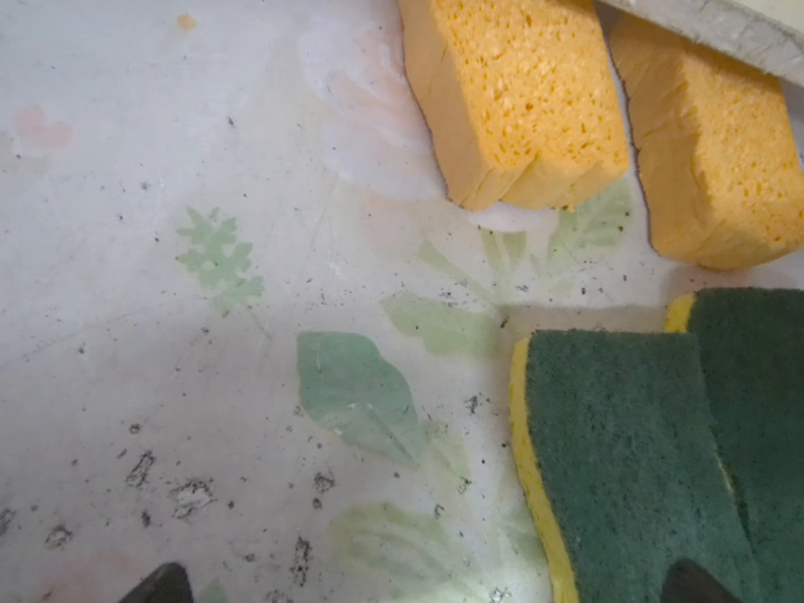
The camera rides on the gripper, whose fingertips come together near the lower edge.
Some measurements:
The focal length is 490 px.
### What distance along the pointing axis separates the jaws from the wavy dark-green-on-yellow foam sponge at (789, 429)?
Roughly 0.075 m ahead of the tips.

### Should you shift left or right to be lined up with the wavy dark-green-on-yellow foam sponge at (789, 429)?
I'd say right.

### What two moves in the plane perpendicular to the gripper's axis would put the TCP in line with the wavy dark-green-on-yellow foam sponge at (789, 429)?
Move the gripper 0.131 m to the right and 0.024 m down.

